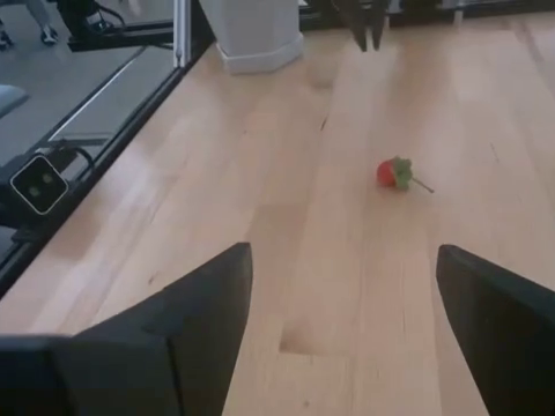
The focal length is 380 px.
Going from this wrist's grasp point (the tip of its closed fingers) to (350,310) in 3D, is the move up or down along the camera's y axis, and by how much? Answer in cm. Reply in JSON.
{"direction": "down", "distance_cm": 4.9}

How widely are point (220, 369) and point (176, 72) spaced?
1.892 feet

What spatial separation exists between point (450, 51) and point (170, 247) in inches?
16.94

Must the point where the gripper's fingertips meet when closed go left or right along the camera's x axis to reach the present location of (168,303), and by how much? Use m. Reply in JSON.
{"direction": "left", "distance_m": 0.041}

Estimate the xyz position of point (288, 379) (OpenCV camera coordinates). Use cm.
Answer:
(0.7, 9.9, 21.7)

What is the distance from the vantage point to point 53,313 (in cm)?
29.1

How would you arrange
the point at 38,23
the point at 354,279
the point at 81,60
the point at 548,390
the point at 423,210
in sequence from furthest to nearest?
1. the point at 38,23
2. the point at 81,60
3. the point at 423,210
4. the point at 354,279
5. the point at 548,390

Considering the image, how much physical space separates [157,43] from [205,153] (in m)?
0.402

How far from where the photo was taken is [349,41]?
1.834 feet

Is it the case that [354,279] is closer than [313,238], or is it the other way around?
[354,279]

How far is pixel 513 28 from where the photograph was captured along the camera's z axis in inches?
19.33

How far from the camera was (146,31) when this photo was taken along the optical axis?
703 mm

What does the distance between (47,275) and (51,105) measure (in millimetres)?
2879

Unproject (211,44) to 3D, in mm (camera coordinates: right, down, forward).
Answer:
(-112, -279, 651)

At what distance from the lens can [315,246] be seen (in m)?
0.288

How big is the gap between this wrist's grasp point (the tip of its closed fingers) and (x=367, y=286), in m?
0.155

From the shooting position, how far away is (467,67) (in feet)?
1.440

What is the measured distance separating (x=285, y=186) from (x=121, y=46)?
1.832ft

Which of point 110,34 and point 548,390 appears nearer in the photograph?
point 548,390

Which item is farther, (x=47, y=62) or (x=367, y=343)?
(x=47, y=62)

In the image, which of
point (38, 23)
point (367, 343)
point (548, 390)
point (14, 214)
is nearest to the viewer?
point (548, 390)

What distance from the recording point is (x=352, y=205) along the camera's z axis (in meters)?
0.313

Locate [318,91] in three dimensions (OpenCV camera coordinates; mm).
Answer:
(52, -144, 464)

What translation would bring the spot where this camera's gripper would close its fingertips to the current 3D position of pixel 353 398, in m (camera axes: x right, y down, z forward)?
(0.021, 0.086, 0.095)

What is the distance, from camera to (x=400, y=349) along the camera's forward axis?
8.50 inches

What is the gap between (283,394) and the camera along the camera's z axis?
0.211 meters

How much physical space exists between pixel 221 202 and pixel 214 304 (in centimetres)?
27.2
